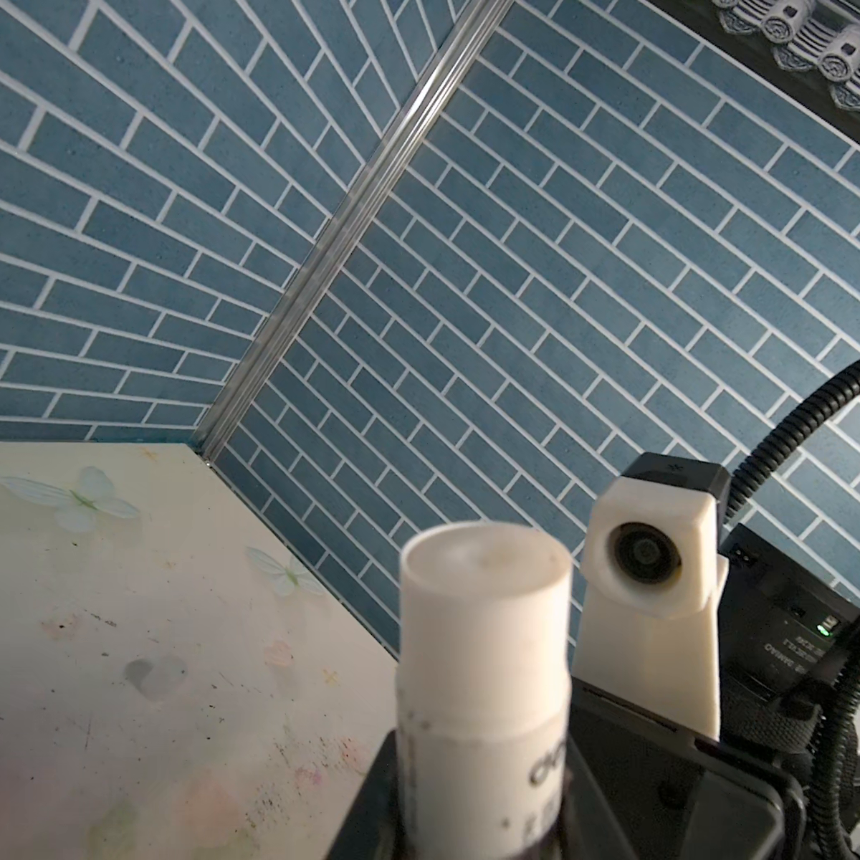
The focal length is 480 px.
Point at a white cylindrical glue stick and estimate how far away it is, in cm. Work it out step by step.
Location: (503, 643)
Edges: (397, 690), (570, 691)
Size in pixels = √((570 − 397)² + (691 − 690)²) = 173 px
Actual size ≈ 2.3 cm
Depth = focal length × actual size ÷ size in pixels = 480 × 2.3 ÷ 173 = 6.4 cm
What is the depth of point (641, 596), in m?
0.14
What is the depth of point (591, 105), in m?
0.64
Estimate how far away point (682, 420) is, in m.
0.63
